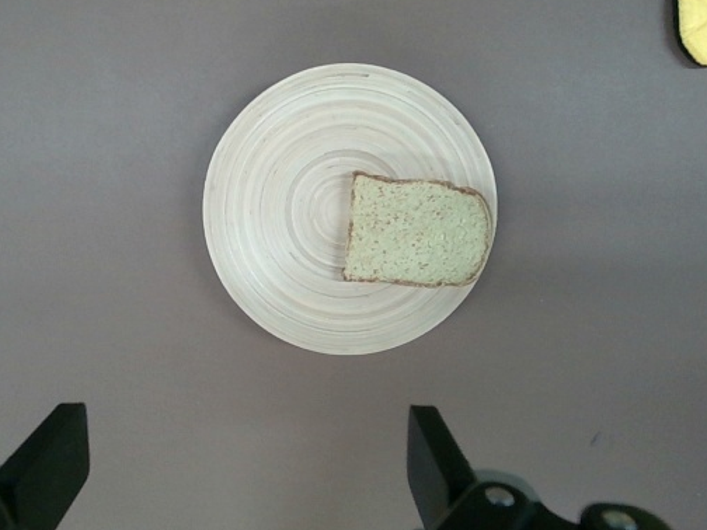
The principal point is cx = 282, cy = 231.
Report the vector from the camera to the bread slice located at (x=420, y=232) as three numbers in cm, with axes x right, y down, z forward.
(14.2, 0.0, 56.0)
